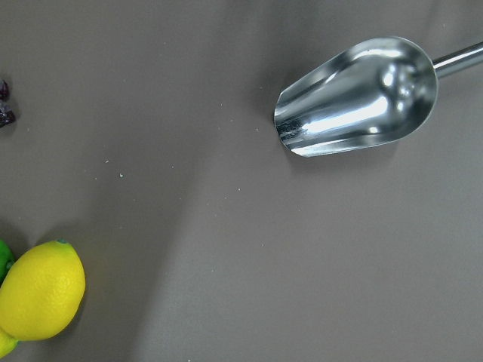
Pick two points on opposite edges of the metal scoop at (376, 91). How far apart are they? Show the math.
True span ≈ 19.8 cm
Endpoints: (281, 140), (462, 49)
Span in pixels = sqrt((462 - 281)^2 + (140 - 49)^2) = 203 px
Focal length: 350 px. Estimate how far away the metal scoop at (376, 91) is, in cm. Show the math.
Distance from the camera = focal length * true span / span in pixels = 350 * 19.8 / 203 = 34.1 cm
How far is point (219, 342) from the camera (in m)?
0.35
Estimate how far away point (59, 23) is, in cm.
34.0
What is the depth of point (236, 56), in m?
0.35
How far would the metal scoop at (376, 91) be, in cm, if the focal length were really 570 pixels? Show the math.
Distance from the camera = focal length * true span / span in pixels = 570 * 19.8 / 203 = 55.6 cm
